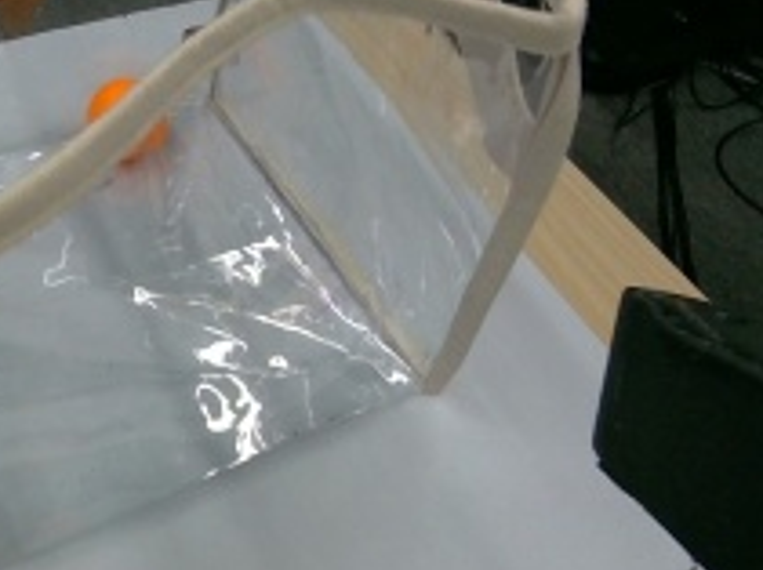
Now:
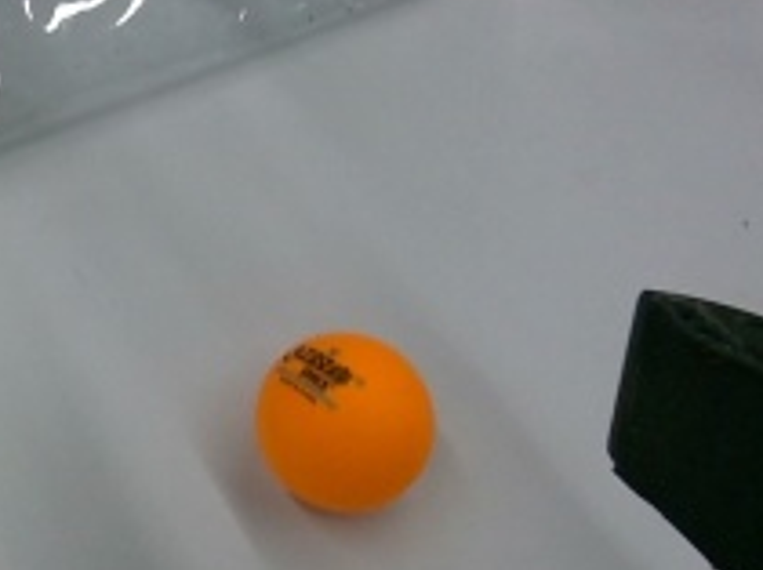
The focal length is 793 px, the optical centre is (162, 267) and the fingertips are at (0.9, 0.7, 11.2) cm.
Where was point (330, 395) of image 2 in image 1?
out of view
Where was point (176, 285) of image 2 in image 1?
out of view
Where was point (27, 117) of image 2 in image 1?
[12, 542]
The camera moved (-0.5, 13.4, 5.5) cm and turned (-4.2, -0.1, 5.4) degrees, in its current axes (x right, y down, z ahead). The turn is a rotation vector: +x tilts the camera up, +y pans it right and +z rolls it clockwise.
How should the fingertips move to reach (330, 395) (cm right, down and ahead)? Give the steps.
In image 1: out of view, so can't triangulate
Depth by eye ≈ 16.4 cm
Right of the camera = (x - centre x) × depth / focal length = (330 - 162) × 16.4 / 793 = 3.5 cm
Down from the camera = (y - centre y) × depth / focal length = (395 - 267) × 16.4 / 793 = 2.6 cm
Offset = (right, down, depth) - fingertips = (3.5, 2.6, 16.4) - (0.9, 0.7, 11.2) = (2.6, 1.9, 5.2) cm
Is that point where the fingertips would close? no
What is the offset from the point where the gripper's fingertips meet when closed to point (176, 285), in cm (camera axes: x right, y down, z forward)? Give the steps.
In image 1: out of view, so can't triangulate
Depth by eye ≈ 21.9 cm
Right of the camera = (x - centre x) × depth / focal length = (176 - 162) × 21.9 / 793 = 0.4 cm
Down from the camera = (y - centre y) × depth / focal length = (285 - 267) × 21.9 / 793 = 0.5 cm
Offset = (right, down, depth) - fingertips = (0.4, 0.5, 21.9) - (0.9, 0.7, 11.2) = (-0.5, -0.2, 10.7) cm
Is that point where the fingertips would close? no
